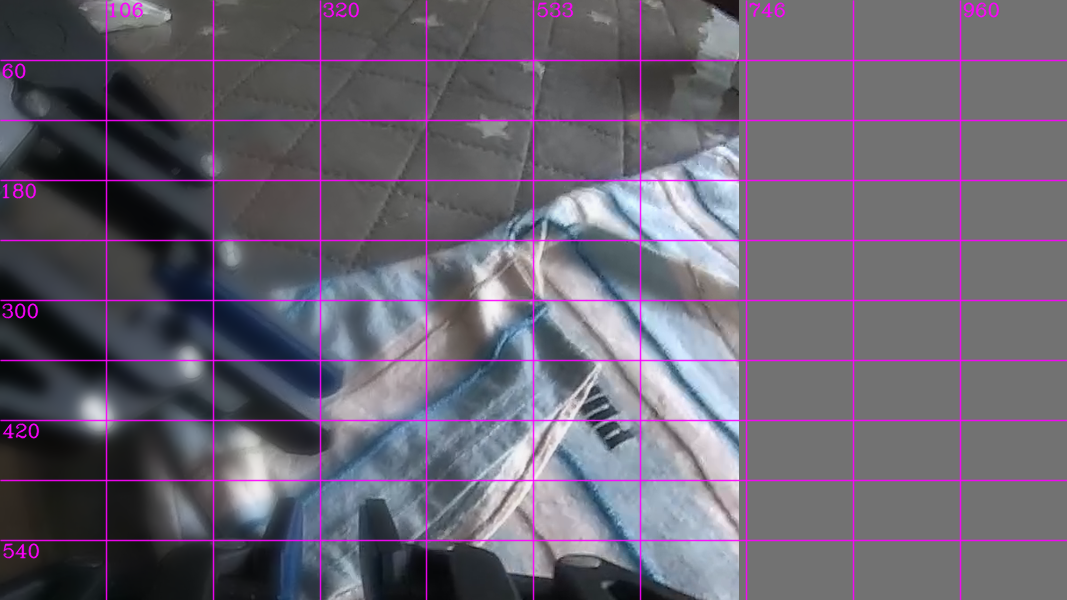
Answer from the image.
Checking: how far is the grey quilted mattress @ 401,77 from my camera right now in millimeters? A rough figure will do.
378
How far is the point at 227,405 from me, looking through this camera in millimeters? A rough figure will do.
155
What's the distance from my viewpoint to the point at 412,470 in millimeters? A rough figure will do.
190
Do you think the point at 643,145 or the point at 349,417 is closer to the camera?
point at 349,417
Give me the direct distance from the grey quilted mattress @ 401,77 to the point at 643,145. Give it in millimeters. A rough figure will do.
148
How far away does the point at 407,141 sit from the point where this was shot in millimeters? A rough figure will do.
328
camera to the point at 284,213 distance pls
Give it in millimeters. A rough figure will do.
279
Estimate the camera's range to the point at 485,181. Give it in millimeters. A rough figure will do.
310
